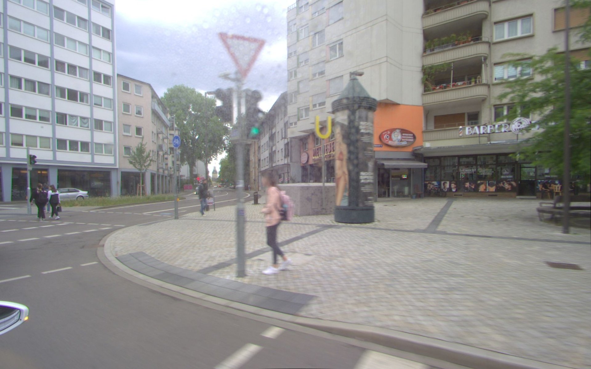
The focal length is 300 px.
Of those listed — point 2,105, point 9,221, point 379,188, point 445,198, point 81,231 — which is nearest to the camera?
point 81,231

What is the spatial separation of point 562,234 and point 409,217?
194 inches

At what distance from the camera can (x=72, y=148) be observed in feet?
116

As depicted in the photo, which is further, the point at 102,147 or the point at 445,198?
the point at 102,147

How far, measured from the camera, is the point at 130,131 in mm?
44785

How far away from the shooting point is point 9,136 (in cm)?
3012

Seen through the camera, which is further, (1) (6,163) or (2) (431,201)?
(1) (6,163)

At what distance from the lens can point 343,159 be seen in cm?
1107

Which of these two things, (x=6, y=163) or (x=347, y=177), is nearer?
(x=347, y=177)

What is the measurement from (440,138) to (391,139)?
12.1 ft

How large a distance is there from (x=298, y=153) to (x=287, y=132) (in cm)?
456

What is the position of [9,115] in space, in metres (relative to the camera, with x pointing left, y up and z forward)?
(28.55, 7.18, 30.10)

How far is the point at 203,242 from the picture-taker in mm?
8293

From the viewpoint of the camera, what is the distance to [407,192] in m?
22.9

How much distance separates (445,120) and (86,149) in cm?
3929

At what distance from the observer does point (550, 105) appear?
10.2 metres

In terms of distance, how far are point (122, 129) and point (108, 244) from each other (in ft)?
123

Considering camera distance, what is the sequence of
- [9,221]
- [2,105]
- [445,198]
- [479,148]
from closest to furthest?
1. [9,221]
2. [479,148]
3. [445,198]
4. [2,105]

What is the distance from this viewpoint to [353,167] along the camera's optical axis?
35.6 ft

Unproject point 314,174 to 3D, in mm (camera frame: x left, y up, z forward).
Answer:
(-2491, 1953, 39788)

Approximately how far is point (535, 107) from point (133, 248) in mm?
14498

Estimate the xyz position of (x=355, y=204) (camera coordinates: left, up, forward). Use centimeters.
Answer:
(-213, -51, 1083)

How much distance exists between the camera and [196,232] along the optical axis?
9986mm
